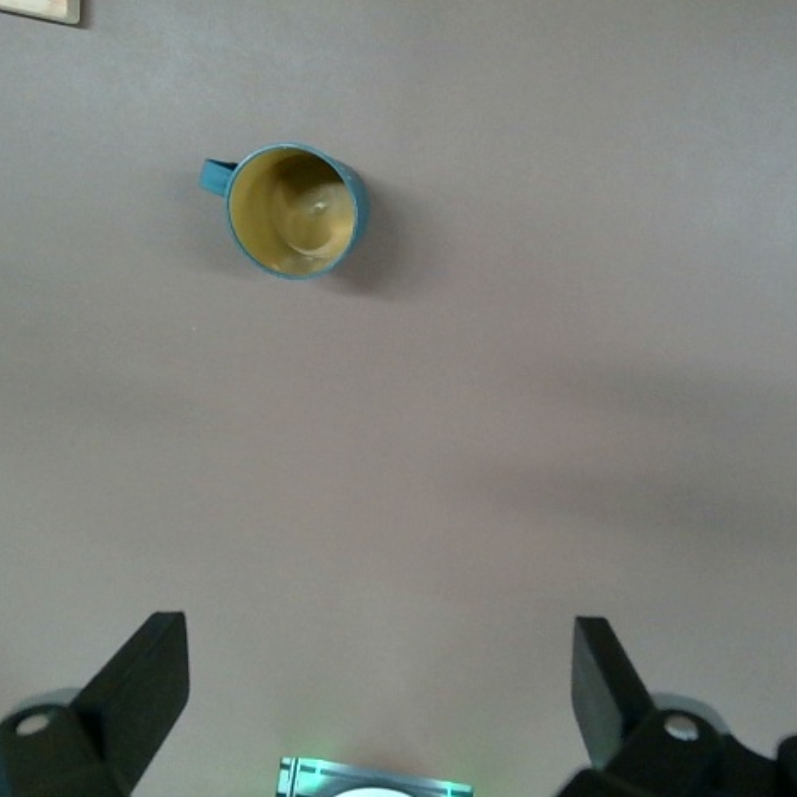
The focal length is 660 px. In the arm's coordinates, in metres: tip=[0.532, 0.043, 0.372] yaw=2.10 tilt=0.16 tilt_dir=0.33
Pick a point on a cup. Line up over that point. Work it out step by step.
Cup: at (295, 212)
Spot straight below the gripper: (425, 342)
Gap right in the picture ≈ -0.096 m
Gap up in the picture ≈ 0.100 m
Picture right, in the arm's axes = (cos(yaw), sin(yaw)) = (cos(2.10), sin(2.10)) = (-0.505, 0.863)
Picture up, in the arm's axes = (-sin(yaw), cos(yaw)) = (-0.863, -0.505)
Move = gap right · picture right + gap up · picture up = -0.096 · (-0.505, 0.863) + 0.100 · (-0.863, -0.505) = (-0.038, -0.133) m
Goal = tip + move = (0.532, 0.043) + (-0.038, -0.133) = (0.494, -0.090) m
Length of the move = √((-0.038)² + (-0.133)²) = 0.138 m
Lined up before the move (within 0.02 m)? 0.138 ≥ 0.02, so no
